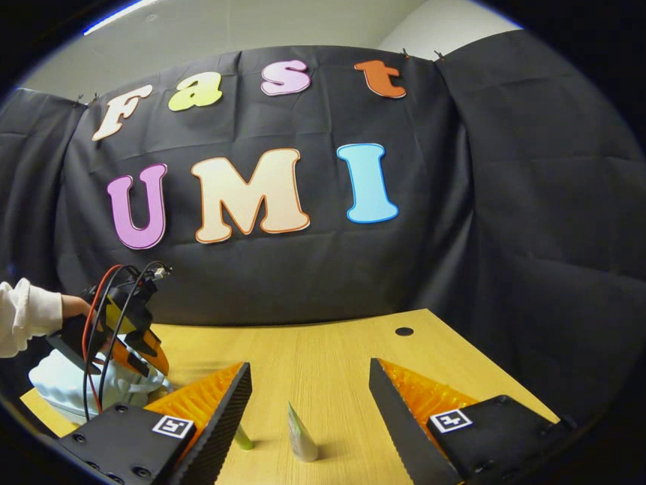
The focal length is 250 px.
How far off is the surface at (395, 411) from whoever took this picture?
8.8 centimeters
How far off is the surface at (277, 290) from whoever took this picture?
78.3 centimeters
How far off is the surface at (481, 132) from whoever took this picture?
75.9 centimeters
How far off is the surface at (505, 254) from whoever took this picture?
69.5 centimeters
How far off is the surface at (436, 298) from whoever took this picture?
83.4 centimeters
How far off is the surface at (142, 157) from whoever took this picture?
70.9 centimeters
